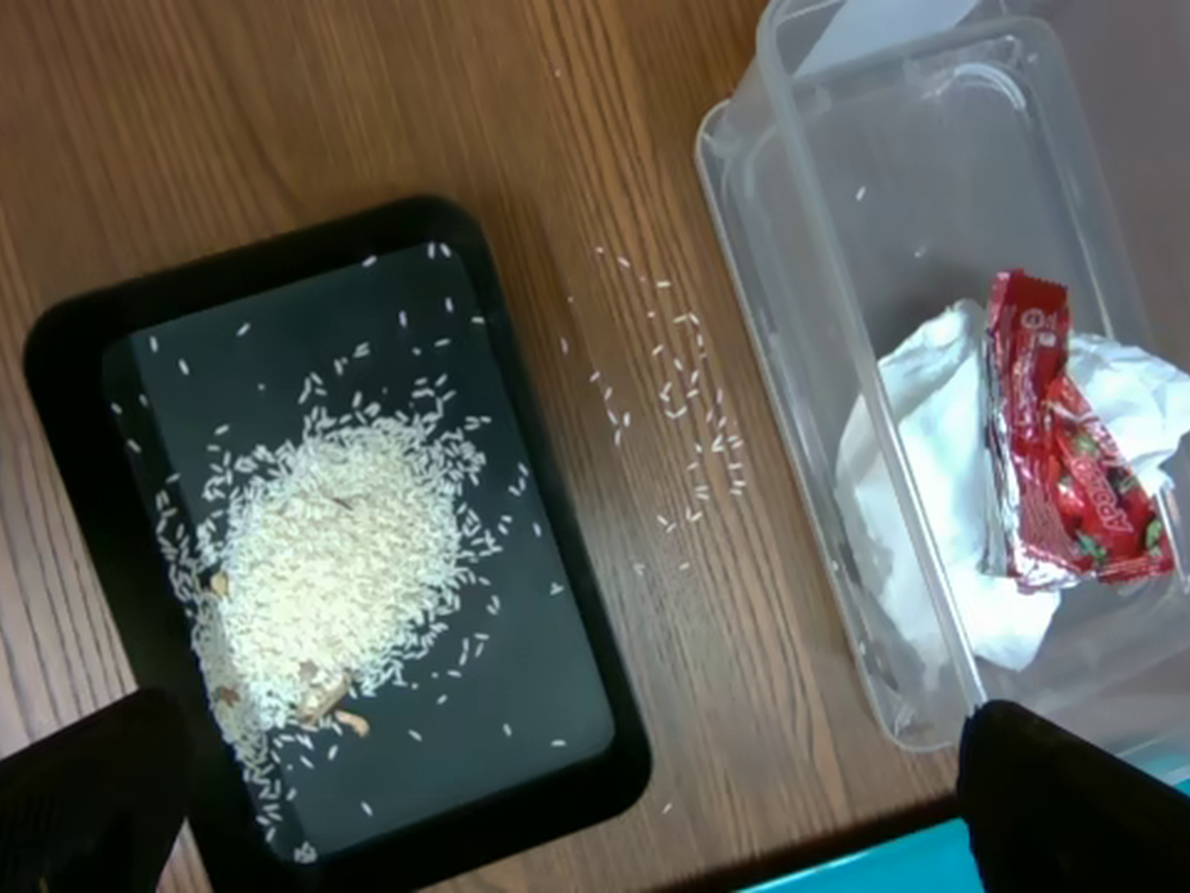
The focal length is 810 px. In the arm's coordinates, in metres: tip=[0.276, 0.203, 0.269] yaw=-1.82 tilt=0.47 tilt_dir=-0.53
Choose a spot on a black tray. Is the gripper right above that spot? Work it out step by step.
Black tray: at (85, 348)
Spot straight below the gripper: (496, 519)
Error right in the image: about -0.172 m
Error up in the image: about 0.073 m
Image right, in the arm's axes = (cos(yaw), sin(yaw)) = (cos(-1.82), sin(-1.82)) = (-0.247, -0.969)
Image up, in the arm's axes = (-sin(yaw), cos(yaw)) = (0.969, -0.247)
Move = error right * image right + error up * image up = -0.172 * (-0.247, -0.969) + 0.073 * (0.969, -0.247) = (0.113, 0.149) m
New position = tip + move = (0.276, 0.203) + (0.113, 0.149) = (0.389, 0.352) m
Length of the move = sqrt(0.113^2 + 0.149^2) = 0.187 m
Lined up (within 0.02 m)? 0.187 >= 0.02, so no
